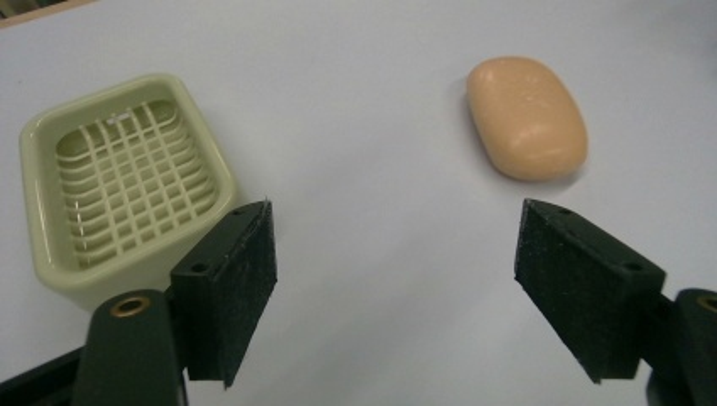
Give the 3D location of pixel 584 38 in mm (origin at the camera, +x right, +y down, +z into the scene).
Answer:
(167, -123, 270)

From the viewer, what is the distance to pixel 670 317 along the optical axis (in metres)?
0.062

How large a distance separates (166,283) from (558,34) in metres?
0.307

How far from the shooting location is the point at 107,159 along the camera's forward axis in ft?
0.642

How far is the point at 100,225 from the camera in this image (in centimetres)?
17.3

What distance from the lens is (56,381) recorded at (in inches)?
2.28

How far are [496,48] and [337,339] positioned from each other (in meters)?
0.232

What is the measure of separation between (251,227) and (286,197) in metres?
0.113

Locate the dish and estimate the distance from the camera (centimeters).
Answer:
(122, 181), 18.6 centimeters

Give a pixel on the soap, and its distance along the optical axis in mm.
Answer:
(528, 119), 193 mm

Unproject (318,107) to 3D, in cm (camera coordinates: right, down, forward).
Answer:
(-2.6, -6.2, 23.7)

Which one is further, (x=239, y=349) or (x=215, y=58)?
(x=215, y=58)

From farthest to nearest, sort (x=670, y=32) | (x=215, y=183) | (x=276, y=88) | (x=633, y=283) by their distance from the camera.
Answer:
(x=670, y=32) > (x=276, y=88) > (x=215, y=183) > (x=633, y=283)

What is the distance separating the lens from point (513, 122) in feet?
0.636

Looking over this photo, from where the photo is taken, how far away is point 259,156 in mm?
215

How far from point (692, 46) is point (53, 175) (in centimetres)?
40.7

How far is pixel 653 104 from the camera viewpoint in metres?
0.228

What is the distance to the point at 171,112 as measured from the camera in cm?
21.5

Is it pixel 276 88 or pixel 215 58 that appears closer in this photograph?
pixel 276 88
